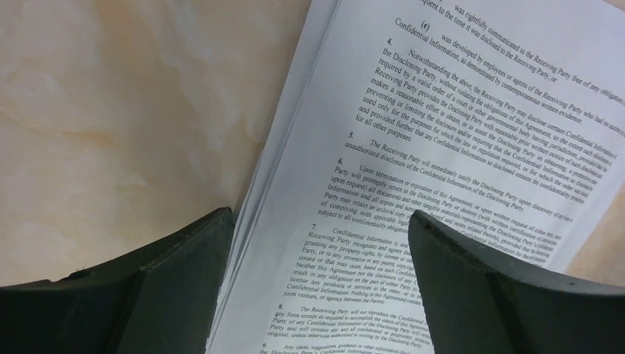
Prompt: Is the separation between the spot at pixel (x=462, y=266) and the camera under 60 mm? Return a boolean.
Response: false

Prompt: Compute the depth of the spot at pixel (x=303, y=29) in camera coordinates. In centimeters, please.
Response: 13.1 cm

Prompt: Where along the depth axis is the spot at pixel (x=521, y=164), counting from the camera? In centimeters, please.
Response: 17.9 cm

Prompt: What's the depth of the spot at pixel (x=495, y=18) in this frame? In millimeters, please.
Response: 148 mm

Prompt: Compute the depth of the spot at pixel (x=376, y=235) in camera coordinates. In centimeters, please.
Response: 17.2 cm

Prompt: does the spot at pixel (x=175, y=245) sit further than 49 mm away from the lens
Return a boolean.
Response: true

